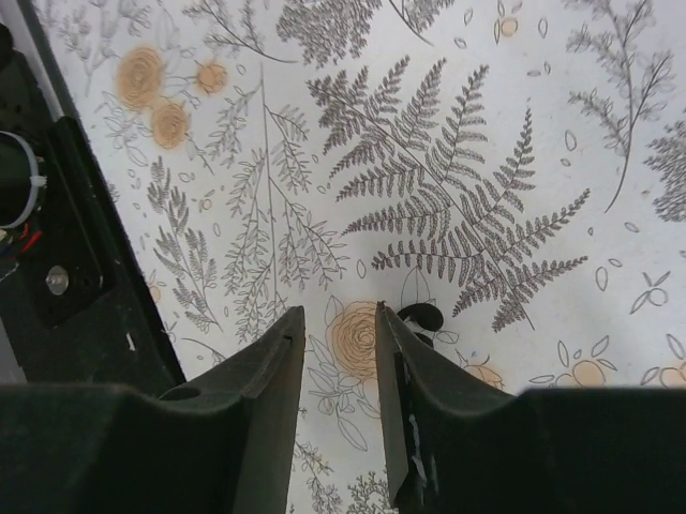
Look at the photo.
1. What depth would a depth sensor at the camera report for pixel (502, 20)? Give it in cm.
Its depth is about 18.7 centimeters.
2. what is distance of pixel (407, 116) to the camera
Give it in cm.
20.3 centimeters from the camera.
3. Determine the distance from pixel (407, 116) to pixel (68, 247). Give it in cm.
Estimated: 23.6 centimeters.
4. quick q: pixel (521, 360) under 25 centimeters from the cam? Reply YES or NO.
YES.
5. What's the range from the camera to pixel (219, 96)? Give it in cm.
Pixel (219, 96) sits about 24.1 centimeters away.
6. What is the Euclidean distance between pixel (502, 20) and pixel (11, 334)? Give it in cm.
It comes to 37.6 centimeters.
